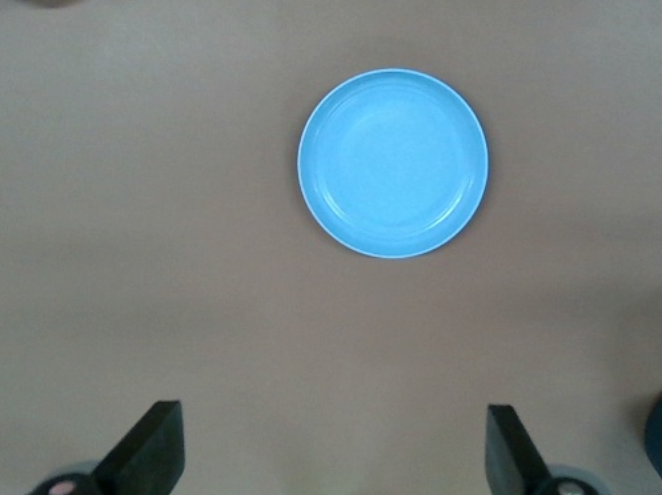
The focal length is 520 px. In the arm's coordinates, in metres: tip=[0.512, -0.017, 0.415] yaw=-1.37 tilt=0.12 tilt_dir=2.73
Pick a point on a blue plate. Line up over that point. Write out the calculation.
Blue plate: pixel (392, 147)
Where the gripper would land: (386, 202)
Offset right in the image ≈ 0.007 m
Offset up in the image ≈ 0.061 m
Image right, in the arm's axes = (cos(yaw), sin(yaw)) = (cos(-1.37), sin(-1.37)) = (0.199, -0.980)
Image up, in the arm's axes = (-sin(yaw), cos(yaw)) = (0.980, 0.199)
Move = offset right × image right + offset up × image up = 0.007 × (0.199, -0.980) + 0.061 × (0.980, 0.199) = (0.061, 0.005) m
New position = tip + move = (0.512, -0.017) + (0.061, 0.005) = (0.573, -0.012) m
Distance to move = √(0.061² + 0.005²) = 0.061 m
Lined up before the move (within 0.02 m)? 0.061 ≥ 0.02, so no
